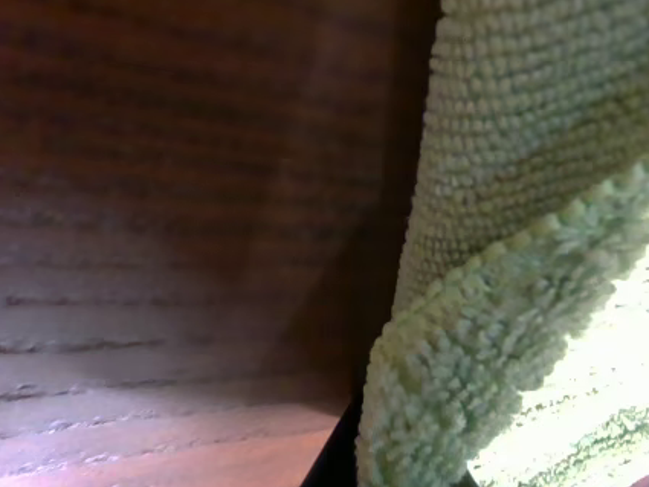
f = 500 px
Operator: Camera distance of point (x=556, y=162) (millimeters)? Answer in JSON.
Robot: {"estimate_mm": 60}
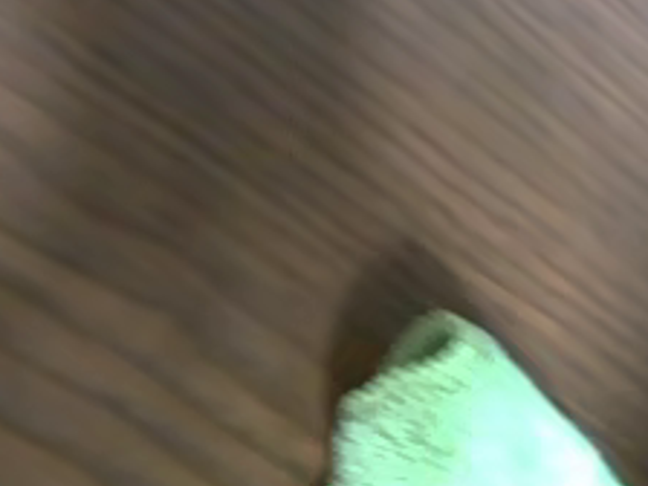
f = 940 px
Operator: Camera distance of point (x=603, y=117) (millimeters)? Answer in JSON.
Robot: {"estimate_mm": 244}
